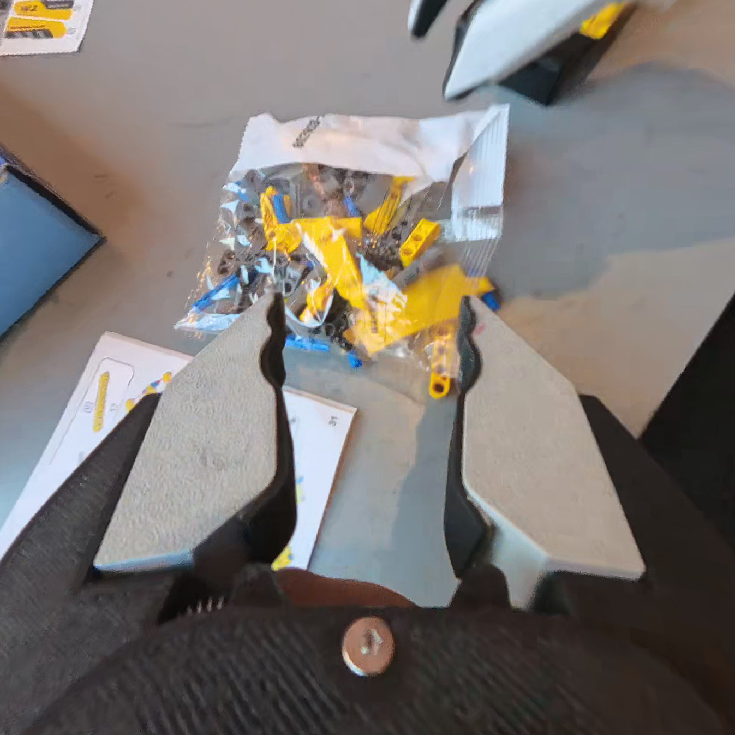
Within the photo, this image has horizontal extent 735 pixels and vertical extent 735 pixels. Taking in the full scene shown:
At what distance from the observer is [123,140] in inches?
9.14

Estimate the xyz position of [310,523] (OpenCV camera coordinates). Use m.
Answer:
(-0.023, 0.061, 0.184)

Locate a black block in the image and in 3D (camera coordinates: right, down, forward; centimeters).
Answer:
(541, 76), at (8.3, -14.0, 19.8)

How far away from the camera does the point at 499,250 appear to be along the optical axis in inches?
7.88

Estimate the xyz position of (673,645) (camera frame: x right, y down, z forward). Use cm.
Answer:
(3.7, 3.3, 5.5)

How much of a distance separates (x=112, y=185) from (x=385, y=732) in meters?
0.263

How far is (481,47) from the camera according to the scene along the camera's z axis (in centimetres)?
11.9

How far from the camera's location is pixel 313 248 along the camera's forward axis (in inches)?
7.28

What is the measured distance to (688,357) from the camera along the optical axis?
182 mm

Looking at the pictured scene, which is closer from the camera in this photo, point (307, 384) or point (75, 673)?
point (75, 673)

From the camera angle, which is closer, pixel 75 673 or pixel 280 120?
pixel 75 673

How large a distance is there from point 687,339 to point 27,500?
0.949 feet

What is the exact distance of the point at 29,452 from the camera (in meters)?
0.202

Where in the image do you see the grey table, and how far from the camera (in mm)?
(189, 87), 235 mm

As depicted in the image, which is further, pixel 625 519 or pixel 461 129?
pixel 461 129

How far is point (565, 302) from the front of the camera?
19.2 centimetres

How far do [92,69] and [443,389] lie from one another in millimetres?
270

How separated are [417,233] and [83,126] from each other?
202 mm

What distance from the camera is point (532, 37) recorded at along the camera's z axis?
111mm
